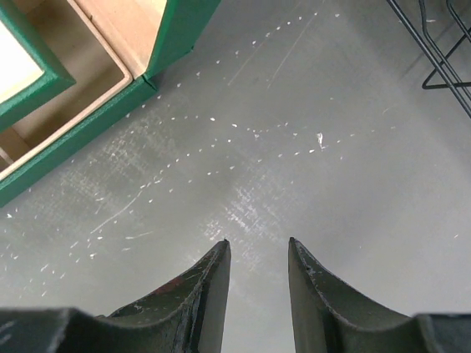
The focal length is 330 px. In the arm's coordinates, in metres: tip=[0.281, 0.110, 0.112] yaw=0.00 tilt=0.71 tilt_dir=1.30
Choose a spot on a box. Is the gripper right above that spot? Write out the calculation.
Box: pixel (112, 43)
Where the gripper would land: (230, 204)
Gap right in the image ≈ -0.063 m
Gap up in the image ≈ 0.092 m
Image right, in the arm's axes = (cos(yaw), sin(yaw)) = (cos(0.00), sin(0.00)) = (1.000, 0.000)
Image up, in the arm's axes = (-sin(yaw), cos(yaw)) = (0.000, 1.000)
Move = gap right × image right + gap up × image up = -0.063 × (1.000, 0.000) + 0.092 × (0.000, 1.000) = (-0.063, 0.092) m
New position = tip + move = (0.281, 0.110) + (-0.063, 0.092) = (0.218, 0.202) m
Length of the move = √((-0.063)² + 0.092²) = 0.112 m
Lined up (within 0.02 m)? 0.112 ≥ 0.02, so no
